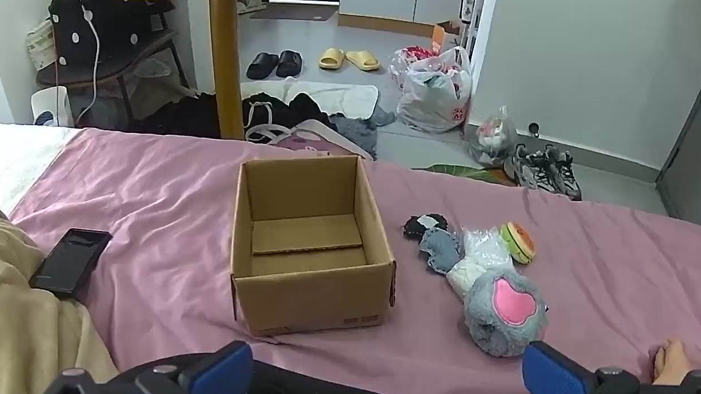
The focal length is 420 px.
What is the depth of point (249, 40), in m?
2.17
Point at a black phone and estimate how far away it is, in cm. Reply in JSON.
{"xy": [71, 262], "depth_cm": 42.1}
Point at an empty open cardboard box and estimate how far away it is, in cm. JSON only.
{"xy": [302, 240], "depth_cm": 52.0}
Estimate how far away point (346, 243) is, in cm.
52.5
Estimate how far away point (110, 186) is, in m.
0.56
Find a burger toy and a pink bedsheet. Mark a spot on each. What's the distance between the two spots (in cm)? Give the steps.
Burger toy: at (517, 243), depth ≈ 51.9 cm
Pink bedsheet: at (168, 200), depth ≈ 54.8 cm
Difference across the image ≈ 48.8 cm
Depth difference = 54.8 − 51.9 = 2.9 cm
Distance = √(difference across the image² + depth difference²) = √(48.8² + 2.9²) = 48.9 cm
